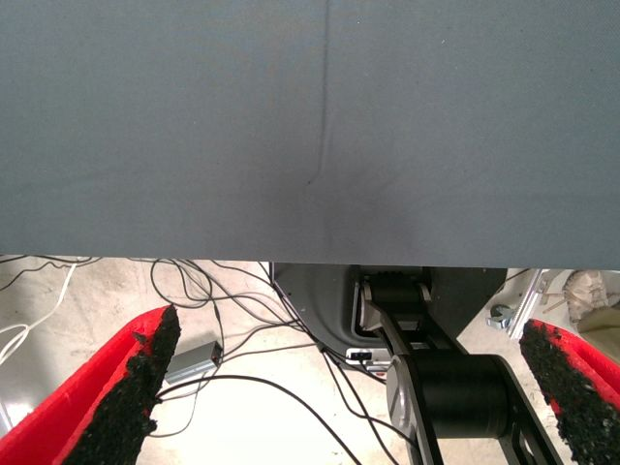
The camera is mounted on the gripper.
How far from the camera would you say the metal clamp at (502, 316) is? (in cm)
135.9
